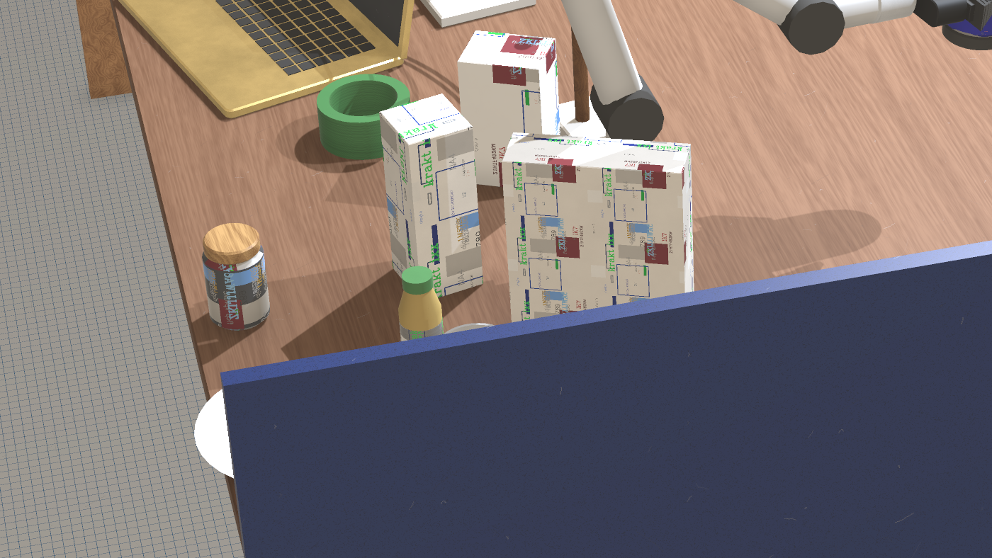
- depth at the box located at <432, 192>: 10.3ft
- farther object (the jar located at <235, 277> | the spot at <889, 29>): the spot at <889, 29>
- the spot at <575, 227> range from camera: 10.0ft
- range to the spot at <243, 309>: 10.4ft
- lens-to-spot at <222, 406> distance: 10.0ft
- sensor-to-spot at <531, 67> distance: 10.7ft
- the spot at <570, 134> range from camera: 11.2ft
